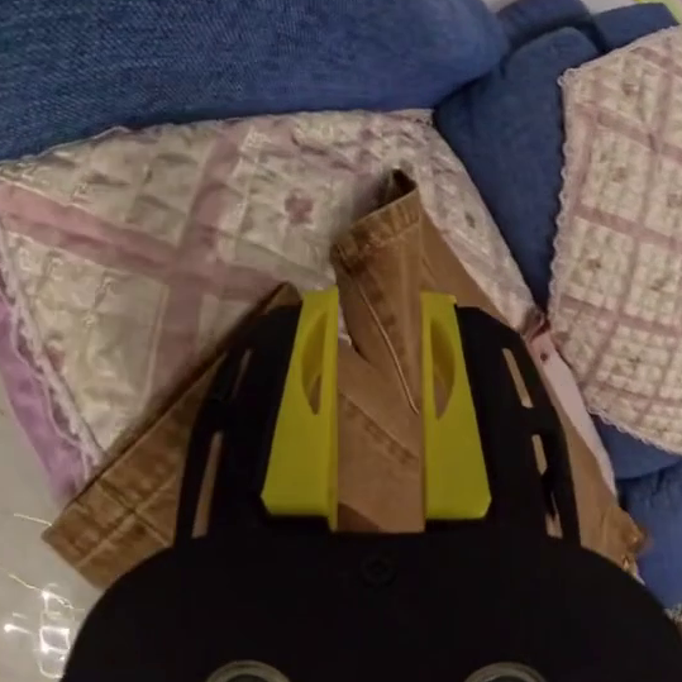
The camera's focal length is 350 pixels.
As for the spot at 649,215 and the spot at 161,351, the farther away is the spot at 649,215.
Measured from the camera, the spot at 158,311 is 31.3 cm away.
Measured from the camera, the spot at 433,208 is 68.2 cm away.
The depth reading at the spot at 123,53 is 20.3 cm.
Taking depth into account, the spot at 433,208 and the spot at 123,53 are 61.6 cm apart.
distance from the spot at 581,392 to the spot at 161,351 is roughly 111.3 cm
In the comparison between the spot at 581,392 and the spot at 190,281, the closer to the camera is the spot at 190,281.
